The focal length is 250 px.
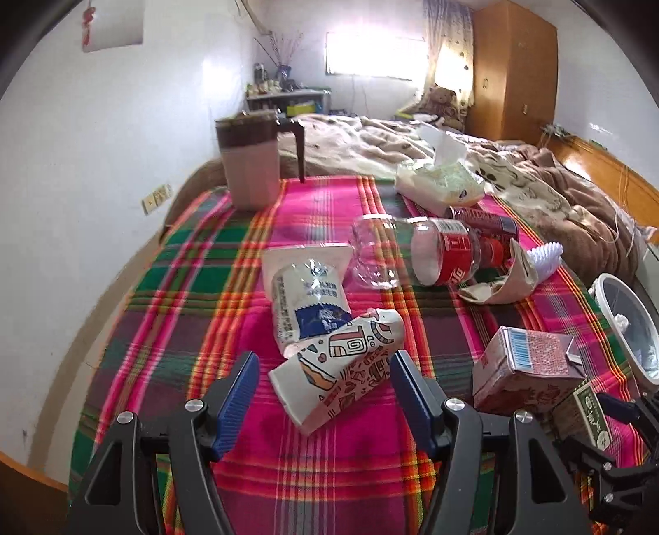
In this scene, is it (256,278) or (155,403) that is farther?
(256,278)

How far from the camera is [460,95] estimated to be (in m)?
1.694

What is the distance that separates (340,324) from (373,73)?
277.1 centimetres

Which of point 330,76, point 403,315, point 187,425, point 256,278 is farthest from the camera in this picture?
point 330,76

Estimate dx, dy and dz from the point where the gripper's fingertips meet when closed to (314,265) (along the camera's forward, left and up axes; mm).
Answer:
(26, 8, 49)

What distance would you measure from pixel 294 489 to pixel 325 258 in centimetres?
14.1

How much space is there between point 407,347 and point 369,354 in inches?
2.30

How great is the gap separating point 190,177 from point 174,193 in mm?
834

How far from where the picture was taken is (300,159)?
31.7 cm

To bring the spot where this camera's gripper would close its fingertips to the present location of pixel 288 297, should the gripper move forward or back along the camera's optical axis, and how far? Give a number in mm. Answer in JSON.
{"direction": "forward", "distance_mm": 23}

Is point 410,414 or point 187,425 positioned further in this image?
point 410,414

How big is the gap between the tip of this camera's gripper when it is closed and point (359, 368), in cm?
1.9

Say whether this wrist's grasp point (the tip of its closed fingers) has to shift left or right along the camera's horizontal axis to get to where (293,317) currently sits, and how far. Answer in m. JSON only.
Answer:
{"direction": "left", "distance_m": 0.020}

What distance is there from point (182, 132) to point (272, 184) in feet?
4.509

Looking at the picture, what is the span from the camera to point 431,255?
194 mm

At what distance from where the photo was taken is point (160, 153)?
0.992 m

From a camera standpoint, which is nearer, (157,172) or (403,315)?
(403,315)

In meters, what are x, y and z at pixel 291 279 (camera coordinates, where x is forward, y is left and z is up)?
(0.156, 0.022, 0.006)

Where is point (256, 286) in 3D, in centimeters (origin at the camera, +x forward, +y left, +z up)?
(21.7, 6.2, 0.2)

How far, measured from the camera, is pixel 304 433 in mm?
123

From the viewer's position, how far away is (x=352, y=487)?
108 millimetres

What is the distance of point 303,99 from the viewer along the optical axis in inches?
73.07

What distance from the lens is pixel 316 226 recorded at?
286 mm

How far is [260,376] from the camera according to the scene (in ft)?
0.516

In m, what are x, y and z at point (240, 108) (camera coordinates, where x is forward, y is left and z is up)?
(1.682, 0.750, 1.560)

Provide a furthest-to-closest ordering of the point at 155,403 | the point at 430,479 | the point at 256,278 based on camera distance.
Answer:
the point at 256,278 > the point at 155,403 > the point at 430,479

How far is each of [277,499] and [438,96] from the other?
2.801 meters
